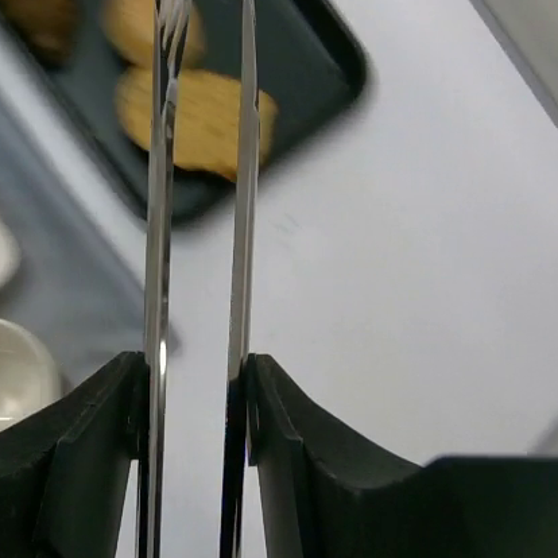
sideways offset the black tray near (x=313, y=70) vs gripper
It comes to 87 mm to the right.
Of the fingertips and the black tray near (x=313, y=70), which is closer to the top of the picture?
The black tray near (x=313, y=70) is nearer the top of the picture than the fingertips.
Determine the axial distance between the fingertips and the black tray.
Roughly 358 mm.
